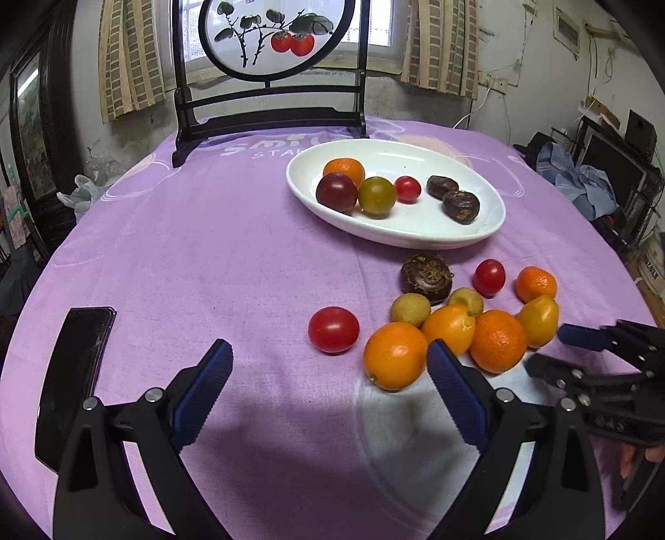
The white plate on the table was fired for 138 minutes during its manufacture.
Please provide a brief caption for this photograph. Robotic grippers beside assorted produce on a table
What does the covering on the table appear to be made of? The table covering appears to be made of fabric.
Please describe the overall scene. A table covered with a purple cloth holds a white plate and an assortment of round produce, some on the plate and some directly on the table. Black gripper jaws with dark blue pads extend into the foreground, and a second, similar gripper is visible at the right. Patterned curtains hang by a window in the background.
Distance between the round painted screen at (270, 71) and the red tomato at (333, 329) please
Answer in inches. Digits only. 17.5
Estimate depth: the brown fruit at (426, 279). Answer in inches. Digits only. 6.8
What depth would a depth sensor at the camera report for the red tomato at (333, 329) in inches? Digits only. 5.6
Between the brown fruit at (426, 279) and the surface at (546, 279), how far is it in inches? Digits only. 4.7
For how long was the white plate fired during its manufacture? 138 minutes
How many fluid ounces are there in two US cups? There are 16 US fluid ounces in two US cups.
